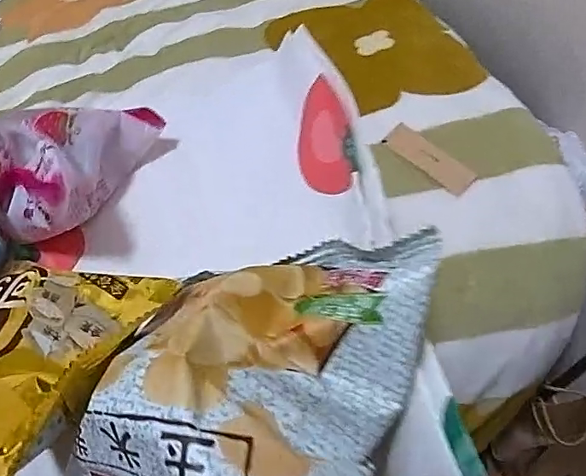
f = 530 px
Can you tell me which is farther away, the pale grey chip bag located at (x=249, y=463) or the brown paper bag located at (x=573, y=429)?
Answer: brown paper bag
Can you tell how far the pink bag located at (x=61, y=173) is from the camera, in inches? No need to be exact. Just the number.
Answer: 8
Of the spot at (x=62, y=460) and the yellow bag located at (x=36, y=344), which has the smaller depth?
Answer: yellow bag located at (x=36, y=344)
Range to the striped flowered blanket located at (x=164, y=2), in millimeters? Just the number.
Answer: 739
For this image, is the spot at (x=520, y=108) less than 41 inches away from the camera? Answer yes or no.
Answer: yes
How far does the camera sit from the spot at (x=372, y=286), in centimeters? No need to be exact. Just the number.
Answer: 14
